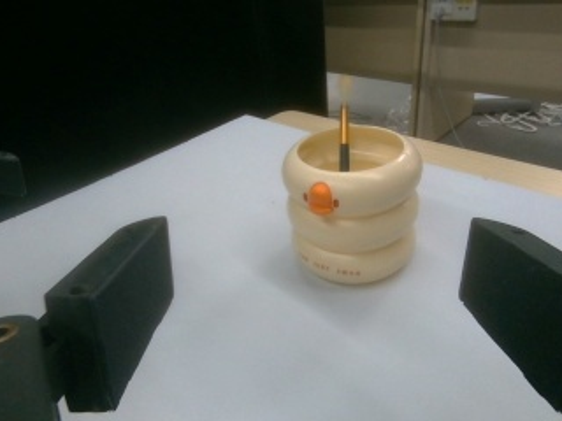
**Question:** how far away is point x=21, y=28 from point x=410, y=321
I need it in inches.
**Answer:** 29.6

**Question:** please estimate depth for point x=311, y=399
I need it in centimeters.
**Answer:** 23.2

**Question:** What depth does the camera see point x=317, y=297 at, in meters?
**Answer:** 0.299

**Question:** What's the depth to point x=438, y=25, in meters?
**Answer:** 1.588

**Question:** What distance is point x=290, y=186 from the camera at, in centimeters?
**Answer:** 28.0

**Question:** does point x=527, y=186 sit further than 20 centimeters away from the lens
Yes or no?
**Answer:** Yes

